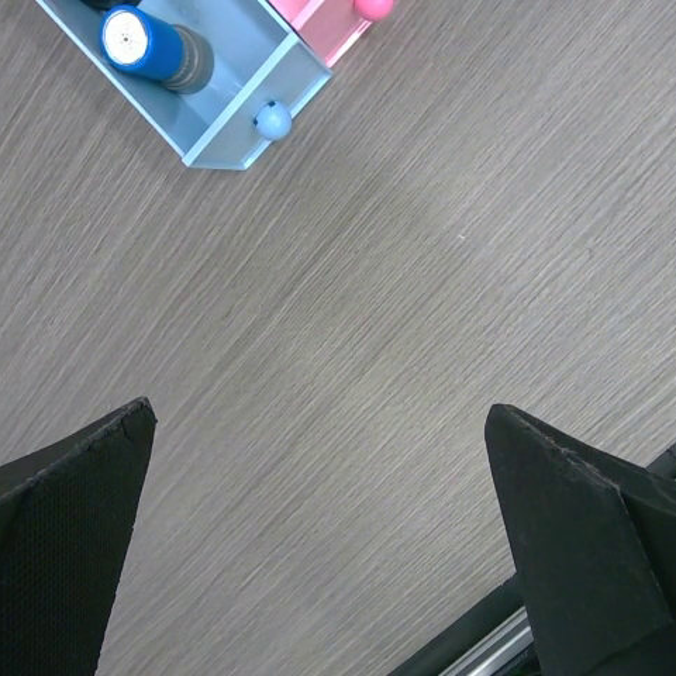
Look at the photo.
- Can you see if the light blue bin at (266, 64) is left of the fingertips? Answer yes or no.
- Yes
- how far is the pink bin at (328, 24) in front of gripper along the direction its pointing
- 7.7 inches
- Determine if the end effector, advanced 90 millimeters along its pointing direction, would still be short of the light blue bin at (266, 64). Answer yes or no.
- Yes
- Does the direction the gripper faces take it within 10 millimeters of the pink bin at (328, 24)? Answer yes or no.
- No
